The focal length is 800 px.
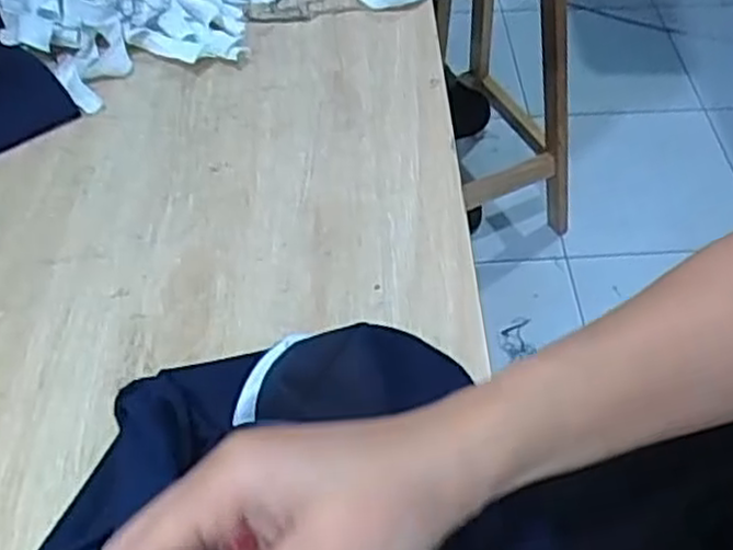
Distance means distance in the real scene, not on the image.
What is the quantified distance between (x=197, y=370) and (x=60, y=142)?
0.211 metres

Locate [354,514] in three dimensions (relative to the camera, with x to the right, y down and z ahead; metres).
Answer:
(-0.003, 0.078, 0.267)

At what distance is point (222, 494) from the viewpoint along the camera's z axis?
26.2 cm

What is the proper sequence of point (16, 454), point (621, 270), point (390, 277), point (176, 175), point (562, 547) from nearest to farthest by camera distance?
point (562, 547) < point (16, 454) < point (390, 277) < point (176, 175) < point (621, 270)

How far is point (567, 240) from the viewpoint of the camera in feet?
4.847

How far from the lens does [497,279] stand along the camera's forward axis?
142.8cm

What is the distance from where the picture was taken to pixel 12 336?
46.3 centimetres

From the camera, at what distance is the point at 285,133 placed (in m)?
0.555

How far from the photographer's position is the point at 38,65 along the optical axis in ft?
1.894

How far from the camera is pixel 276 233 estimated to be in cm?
50.5

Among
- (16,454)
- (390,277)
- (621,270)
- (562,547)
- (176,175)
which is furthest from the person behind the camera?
(621,270)

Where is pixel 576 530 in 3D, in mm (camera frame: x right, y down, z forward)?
(102, 123, 385)

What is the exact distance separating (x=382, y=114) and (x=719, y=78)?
148.0cm

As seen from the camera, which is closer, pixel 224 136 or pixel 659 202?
pixel 224 136

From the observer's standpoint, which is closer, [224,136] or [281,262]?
[281,262]

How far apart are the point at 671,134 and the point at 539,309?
58.0 centimetres

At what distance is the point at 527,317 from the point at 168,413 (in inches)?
42.82

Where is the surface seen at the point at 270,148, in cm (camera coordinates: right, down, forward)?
(-6.5, -8.7, 54.9)

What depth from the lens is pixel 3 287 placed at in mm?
484

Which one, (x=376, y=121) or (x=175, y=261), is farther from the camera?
(x=376, y=121)

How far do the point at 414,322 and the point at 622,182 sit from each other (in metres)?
1.240

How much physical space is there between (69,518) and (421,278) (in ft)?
0.732

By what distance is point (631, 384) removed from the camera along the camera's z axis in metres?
0.317
